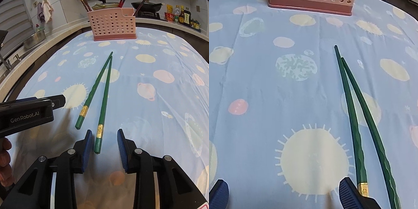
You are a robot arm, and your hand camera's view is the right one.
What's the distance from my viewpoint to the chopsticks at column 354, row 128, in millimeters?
Maybe 181 millimeters.

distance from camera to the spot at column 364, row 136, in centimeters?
It's roughly 17.9 centimeters from the lens.

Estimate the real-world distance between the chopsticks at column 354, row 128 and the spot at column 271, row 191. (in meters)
Best guess: 0.100 meters.

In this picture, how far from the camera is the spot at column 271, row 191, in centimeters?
The camera is 12.7 centimeters from the spot at column 271, row 191.

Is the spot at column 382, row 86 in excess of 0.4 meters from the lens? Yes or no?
no

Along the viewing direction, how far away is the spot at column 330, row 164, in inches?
Approximately 6.0 inches.

